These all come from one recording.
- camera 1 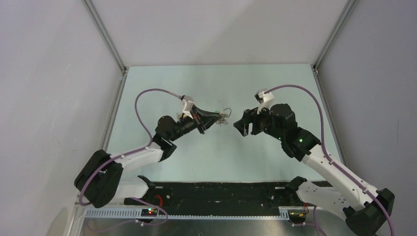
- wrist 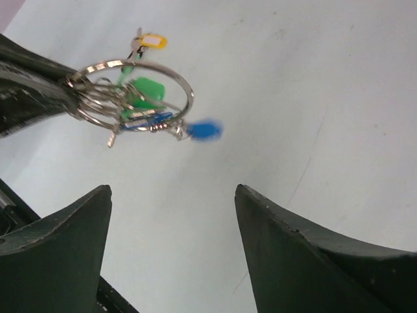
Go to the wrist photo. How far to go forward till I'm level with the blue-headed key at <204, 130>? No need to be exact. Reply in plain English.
About 19 cm along the axis.
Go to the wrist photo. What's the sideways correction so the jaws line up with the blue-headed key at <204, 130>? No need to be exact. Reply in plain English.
Best guess: 4 cm right.
